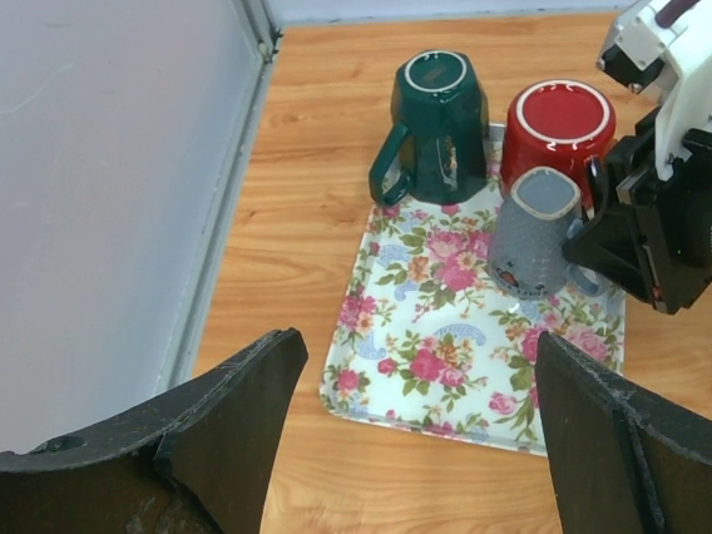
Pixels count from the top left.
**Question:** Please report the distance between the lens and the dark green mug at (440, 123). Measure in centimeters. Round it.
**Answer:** Around 41 cm.

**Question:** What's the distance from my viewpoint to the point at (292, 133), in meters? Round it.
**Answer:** Maybe 0.57 m.

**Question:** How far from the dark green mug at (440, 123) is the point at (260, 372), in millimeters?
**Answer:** My estimate is 330 mm.

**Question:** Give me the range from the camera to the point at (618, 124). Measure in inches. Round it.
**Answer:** About 19 in from the camera.

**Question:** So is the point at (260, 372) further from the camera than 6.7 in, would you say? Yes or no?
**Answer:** No.

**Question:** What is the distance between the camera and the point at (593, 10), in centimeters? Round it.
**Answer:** Depth: 59 cm.

